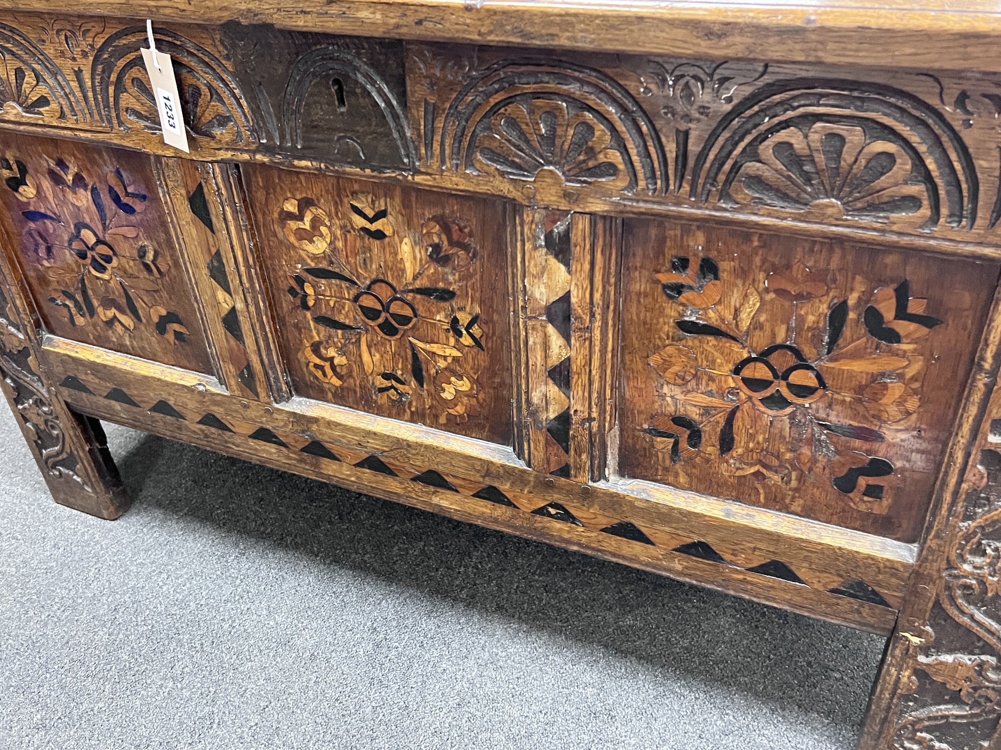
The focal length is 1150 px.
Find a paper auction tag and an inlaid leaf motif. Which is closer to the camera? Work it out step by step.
Paper auction tag: pixel (165, 93), depth ≈ 115.2 cm
Inlaid leaf motif: pixel (870, 364), depth ≈ 102.3 cm
Depths: 102.3 < 115.2
Closer to the camera: inlaid leaf motif
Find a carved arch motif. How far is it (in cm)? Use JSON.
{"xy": [838, 155], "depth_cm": 93.3}
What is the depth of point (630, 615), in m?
1.425
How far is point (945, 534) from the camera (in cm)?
104.5
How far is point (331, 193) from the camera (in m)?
1.168
